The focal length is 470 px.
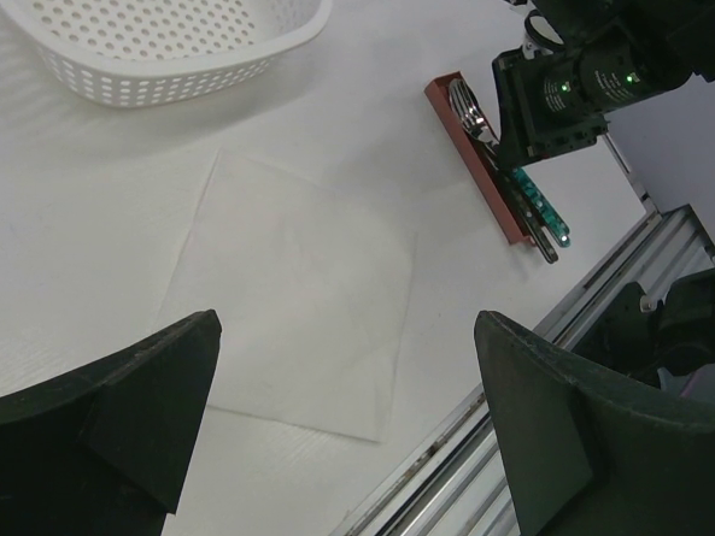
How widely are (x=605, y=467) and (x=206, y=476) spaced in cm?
31.8

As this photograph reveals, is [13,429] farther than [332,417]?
No

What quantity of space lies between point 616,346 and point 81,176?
1.783 ft

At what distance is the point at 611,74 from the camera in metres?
0.316

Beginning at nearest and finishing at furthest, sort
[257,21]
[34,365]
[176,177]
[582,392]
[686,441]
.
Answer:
[686,441] < [582,392] < [34,365] < [176,177] < [257,21]

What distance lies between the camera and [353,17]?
0.505m

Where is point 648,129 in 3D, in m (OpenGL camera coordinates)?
(0.430, 0.205, -0.683)

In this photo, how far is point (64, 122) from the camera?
346 millimetres

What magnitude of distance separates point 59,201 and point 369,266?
24.7cm

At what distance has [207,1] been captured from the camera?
423 millimetres

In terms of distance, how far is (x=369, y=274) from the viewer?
0.431 m

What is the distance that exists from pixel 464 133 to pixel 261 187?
9.45 inches

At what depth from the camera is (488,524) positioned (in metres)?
0.420

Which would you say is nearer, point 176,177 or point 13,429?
point 13,429

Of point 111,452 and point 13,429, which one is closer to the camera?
point 13,429

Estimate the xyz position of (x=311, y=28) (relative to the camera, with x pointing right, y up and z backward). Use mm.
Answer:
(-35, 186, -364)

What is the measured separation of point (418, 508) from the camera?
0.396 m

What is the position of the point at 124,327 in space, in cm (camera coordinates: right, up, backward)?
(-16.2, -4.1, -33.0)

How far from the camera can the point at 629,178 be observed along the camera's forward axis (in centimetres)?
68.9

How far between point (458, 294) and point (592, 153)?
1.096 feet

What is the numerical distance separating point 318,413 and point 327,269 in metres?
0.121

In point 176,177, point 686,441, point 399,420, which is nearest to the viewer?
point 686,441

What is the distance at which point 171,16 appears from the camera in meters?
0.403
